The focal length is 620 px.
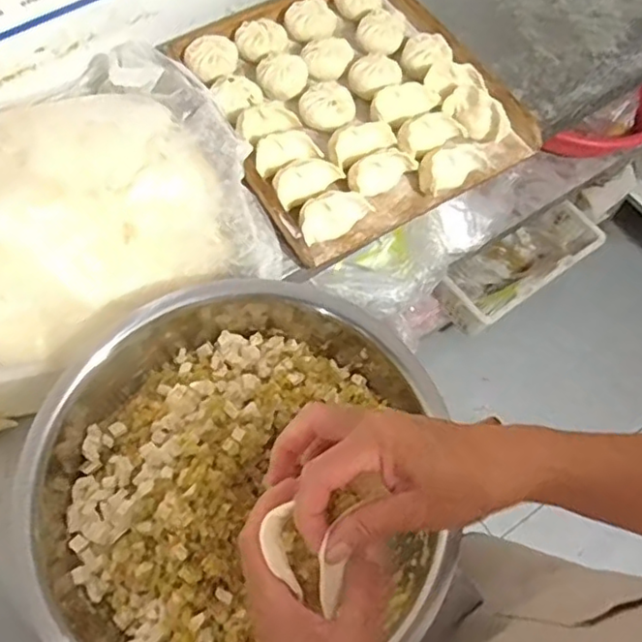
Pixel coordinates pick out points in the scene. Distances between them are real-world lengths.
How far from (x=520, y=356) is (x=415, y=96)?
937 mm

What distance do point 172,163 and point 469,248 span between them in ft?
2.024

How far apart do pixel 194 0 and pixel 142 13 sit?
0.081 m

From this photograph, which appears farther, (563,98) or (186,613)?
(563,98)

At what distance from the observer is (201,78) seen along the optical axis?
2.752 feet

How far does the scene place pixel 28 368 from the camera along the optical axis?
0.624 meters

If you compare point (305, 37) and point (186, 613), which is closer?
point (186, 613)

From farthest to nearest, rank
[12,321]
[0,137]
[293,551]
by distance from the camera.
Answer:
[0,137], [12,321], [293,551]

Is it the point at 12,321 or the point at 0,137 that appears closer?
the point at 12,321

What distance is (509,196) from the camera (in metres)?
1.212

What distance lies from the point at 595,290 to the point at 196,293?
1.349 meters

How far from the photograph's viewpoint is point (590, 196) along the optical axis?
1.503 metres

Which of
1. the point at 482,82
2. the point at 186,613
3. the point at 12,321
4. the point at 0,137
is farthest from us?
the point at 482,82

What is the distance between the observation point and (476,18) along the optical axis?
995mm

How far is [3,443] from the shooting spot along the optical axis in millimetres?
696

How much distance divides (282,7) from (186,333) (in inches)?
21.23

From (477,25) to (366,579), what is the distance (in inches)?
35.88

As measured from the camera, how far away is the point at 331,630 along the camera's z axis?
1.163ft

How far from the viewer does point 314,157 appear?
0.776 m

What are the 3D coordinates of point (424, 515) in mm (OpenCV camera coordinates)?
(58, 109, 357)

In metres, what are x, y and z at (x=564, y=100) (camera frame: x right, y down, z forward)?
(0.344, -0.313, 0.878)

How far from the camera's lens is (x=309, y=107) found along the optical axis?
80.5 centimetres

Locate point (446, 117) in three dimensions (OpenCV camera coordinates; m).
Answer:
(0.158, -0.256, 0.777)
